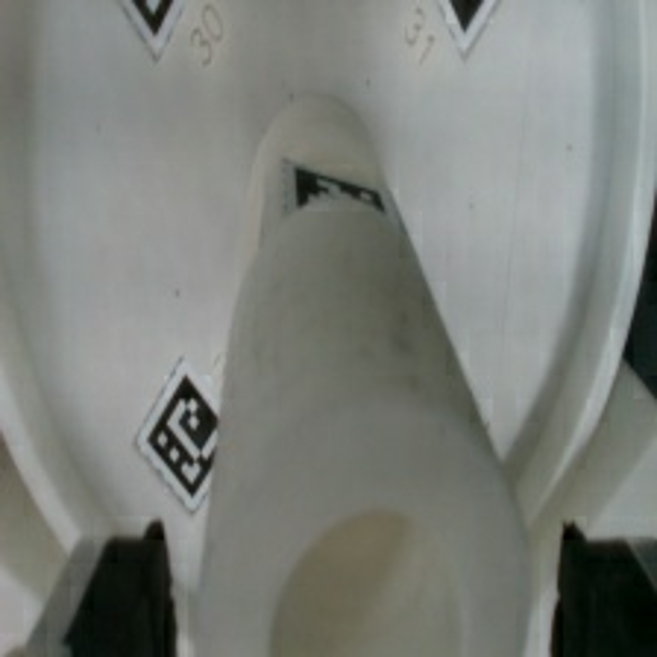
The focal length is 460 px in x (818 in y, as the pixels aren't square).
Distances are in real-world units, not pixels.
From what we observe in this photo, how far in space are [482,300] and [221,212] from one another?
8.8cm

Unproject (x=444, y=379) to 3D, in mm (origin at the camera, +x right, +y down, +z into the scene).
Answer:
(15, 4, 62)

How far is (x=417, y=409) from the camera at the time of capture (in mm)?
56

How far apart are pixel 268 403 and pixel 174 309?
0.100m

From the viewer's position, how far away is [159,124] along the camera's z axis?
137 millimetres

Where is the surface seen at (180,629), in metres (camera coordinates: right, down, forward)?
(-0.055, 0.062, 0.169)

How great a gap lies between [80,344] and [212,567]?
0.114 m

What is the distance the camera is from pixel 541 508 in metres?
0.165

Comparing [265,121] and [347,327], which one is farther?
[265,121]

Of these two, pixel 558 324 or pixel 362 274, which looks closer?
pixel 362 274

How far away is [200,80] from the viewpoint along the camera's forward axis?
135 millimetres

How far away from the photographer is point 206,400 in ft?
0.523

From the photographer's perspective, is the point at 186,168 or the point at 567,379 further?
the point at 567,379

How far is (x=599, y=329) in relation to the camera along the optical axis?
154mm

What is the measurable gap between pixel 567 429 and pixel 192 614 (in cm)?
14.0

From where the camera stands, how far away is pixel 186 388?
158 millimetres

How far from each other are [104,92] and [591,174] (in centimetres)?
15.0

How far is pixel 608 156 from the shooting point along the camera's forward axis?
0.147m

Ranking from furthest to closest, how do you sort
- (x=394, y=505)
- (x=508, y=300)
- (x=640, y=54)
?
(x=508, y=300) > (x=640, y=54) > (x=394, y=505)

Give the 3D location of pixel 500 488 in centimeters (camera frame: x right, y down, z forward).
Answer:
(2.1, 1.2, 5.9)

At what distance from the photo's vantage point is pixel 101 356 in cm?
15.2

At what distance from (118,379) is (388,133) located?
0.325ft

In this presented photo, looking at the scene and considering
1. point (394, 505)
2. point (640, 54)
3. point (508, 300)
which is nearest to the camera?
point (394, 505)
